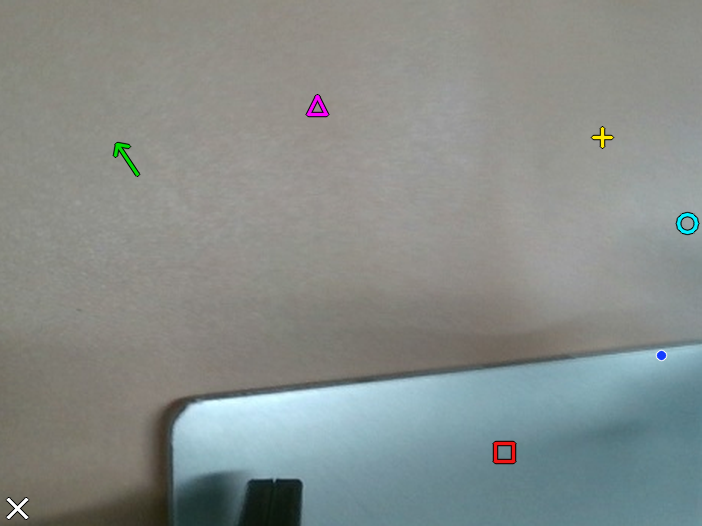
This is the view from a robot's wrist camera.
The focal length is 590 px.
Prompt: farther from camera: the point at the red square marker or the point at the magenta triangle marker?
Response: the point at the red square marker

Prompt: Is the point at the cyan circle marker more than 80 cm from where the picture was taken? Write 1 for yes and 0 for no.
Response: 0

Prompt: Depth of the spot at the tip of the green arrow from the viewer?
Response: roughly 16.6 cm

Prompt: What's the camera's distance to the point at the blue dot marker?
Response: roughly 29.9 cm

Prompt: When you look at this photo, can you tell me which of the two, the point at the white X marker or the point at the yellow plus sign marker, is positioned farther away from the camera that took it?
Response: the point at the yellow plus sign marker

